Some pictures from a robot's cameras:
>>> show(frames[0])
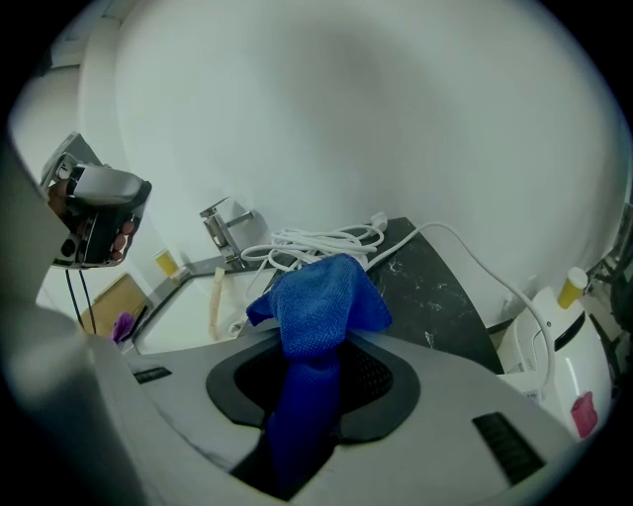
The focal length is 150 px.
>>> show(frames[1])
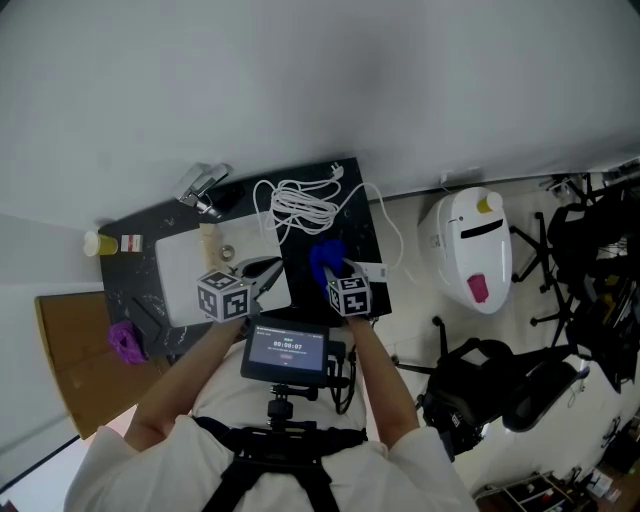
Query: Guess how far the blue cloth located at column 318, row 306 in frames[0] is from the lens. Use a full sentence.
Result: The camera depth at the blue cloth located at column 318, row 306 in frames[0] is 82 mm.
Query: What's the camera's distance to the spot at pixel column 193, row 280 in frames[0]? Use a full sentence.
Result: The distance from the camera to the spot at pixel column 193, row 280 in frames[0] is 509 mm.
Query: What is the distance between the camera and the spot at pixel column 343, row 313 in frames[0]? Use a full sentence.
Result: The camera's distance to the spot at pixel column 343, row 313 in frames[0] comes out to 83 mm.
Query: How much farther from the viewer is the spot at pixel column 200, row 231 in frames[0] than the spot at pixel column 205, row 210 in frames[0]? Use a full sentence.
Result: Compared with the spot at pixel column 205, row 210 in frames[0], the spot at pixel column 200, row 231 in frames[0] is farther from the lens by 120 mm.
